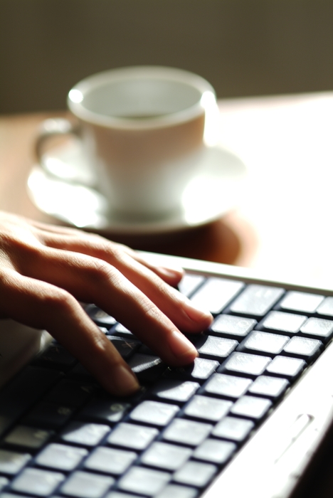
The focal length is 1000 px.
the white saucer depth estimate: 61 centimeters
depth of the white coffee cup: 57 centimeters
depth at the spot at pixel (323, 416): 41 centimeters
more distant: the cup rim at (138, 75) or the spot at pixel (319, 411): the cup rim at (138, 75)
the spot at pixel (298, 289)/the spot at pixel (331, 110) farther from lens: the spot at pixel (331, 110)
